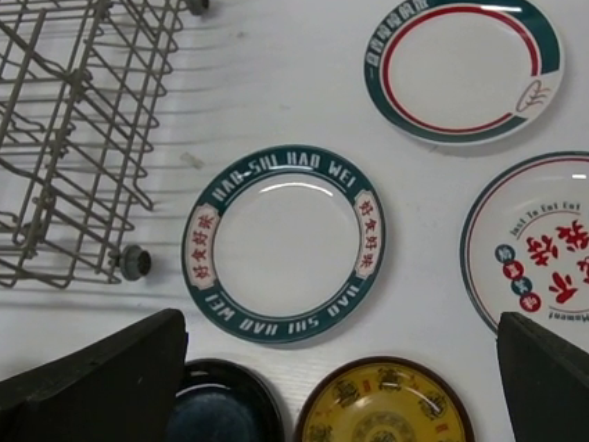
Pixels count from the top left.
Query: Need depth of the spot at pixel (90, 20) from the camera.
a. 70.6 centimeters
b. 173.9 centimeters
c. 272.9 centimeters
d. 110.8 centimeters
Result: a.
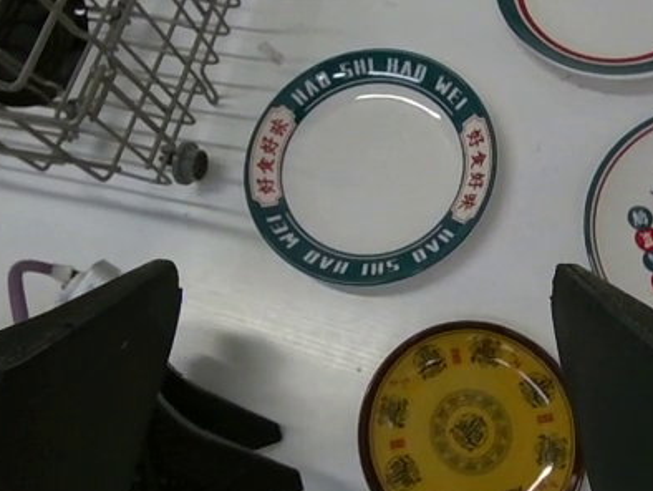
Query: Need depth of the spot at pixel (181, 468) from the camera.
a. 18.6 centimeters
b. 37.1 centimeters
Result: b.
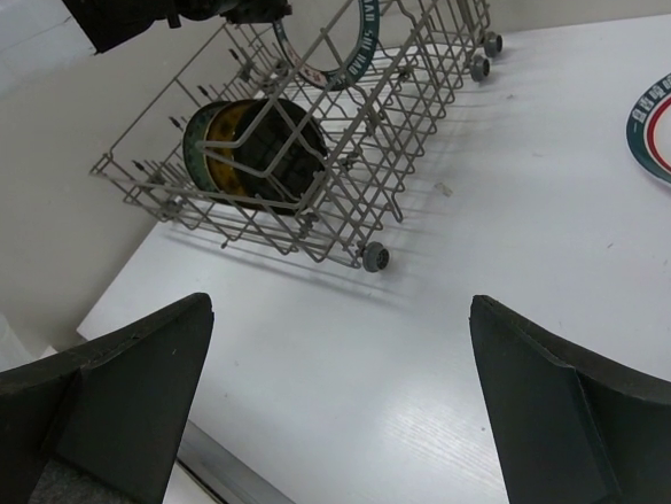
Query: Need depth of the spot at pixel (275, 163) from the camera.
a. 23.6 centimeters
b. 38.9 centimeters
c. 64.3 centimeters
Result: b.
